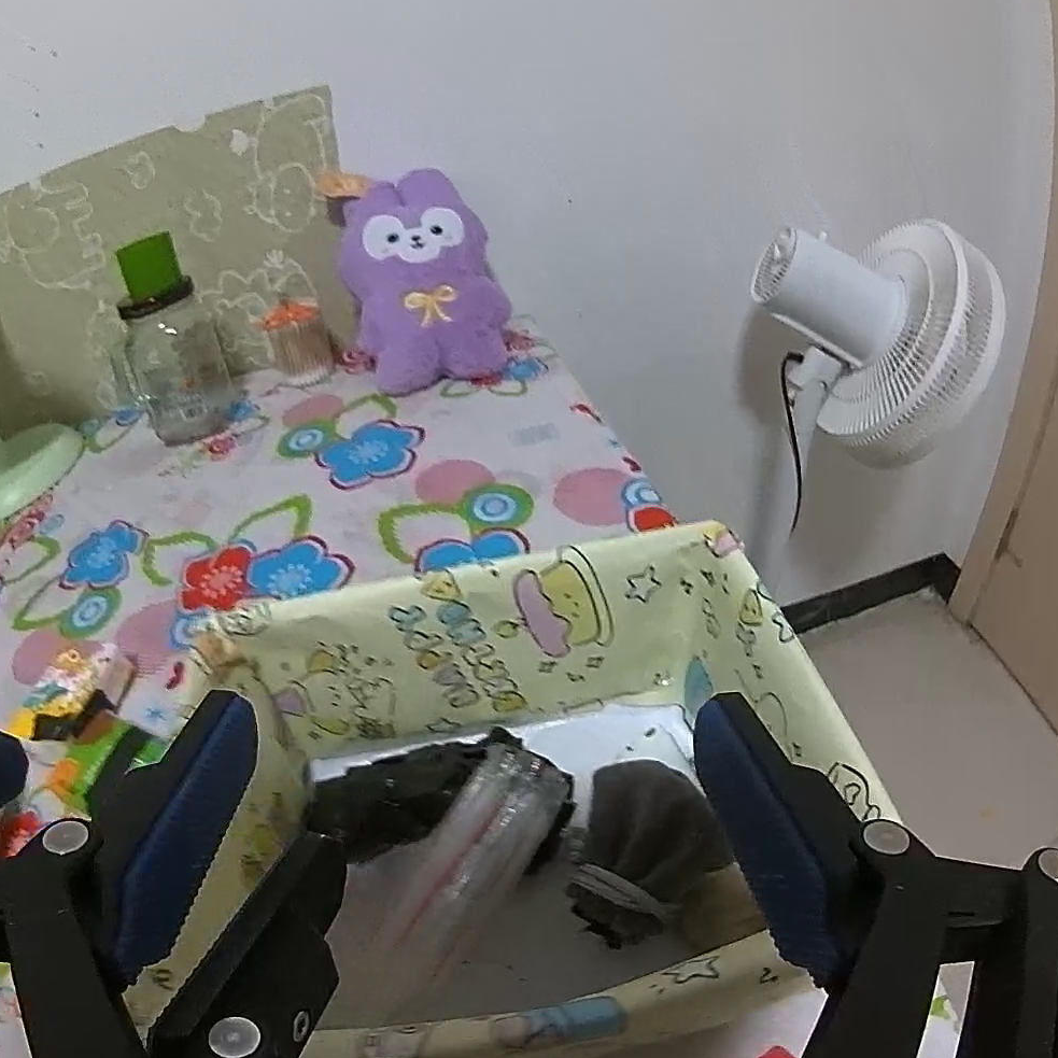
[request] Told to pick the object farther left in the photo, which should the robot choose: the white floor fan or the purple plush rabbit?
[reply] the purple plush rabbit
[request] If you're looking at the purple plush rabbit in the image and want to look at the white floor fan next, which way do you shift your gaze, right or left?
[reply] right
